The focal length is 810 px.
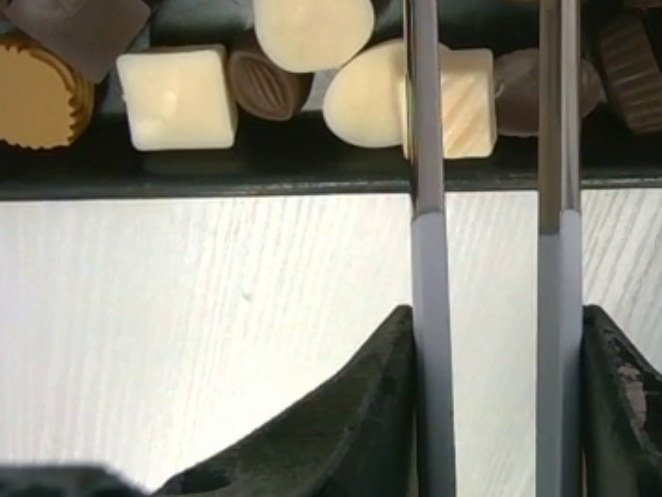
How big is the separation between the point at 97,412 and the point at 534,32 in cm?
20.2

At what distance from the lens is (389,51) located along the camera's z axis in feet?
0.693

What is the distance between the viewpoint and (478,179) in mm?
217

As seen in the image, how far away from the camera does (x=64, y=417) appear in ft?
1.024

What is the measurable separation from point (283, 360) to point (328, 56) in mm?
115

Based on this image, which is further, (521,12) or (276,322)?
(276,322)

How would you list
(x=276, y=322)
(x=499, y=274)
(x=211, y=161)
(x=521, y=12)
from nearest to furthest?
1. (x=521, y=12)
2. (x=211, y=161)
3. (x=499, y=274)
4. (x=276, y=322)

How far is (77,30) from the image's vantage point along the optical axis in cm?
22.2

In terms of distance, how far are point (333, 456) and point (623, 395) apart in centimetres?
3.6

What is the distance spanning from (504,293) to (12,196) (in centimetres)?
14.6

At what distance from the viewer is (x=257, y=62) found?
0.724 ft

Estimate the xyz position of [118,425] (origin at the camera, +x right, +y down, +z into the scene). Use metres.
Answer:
(-0.073, 0.062, 0.311)

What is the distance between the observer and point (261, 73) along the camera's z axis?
222 mm

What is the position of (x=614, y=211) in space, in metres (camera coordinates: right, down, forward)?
(0.088, -0.012, 0.241)

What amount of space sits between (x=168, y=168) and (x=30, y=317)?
90mm

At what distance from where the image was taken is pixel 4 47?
22.6 cm

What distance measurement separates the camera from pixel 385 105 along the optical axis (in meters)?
0.215

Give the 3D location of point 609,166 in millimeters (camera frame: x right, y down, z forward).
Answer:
(76, -23, 211)

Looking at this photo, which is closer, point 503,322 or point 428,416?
point 428,416

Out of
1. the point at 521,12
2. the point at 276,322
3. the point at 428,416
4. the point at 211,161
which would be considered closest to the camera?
the point at 428,416

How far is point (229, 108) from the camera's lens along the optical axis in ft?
0.750

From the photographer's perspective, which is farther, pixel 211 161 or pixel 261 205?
pixel 261 205

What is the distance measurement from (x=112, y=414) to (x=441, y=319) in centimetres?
20.6
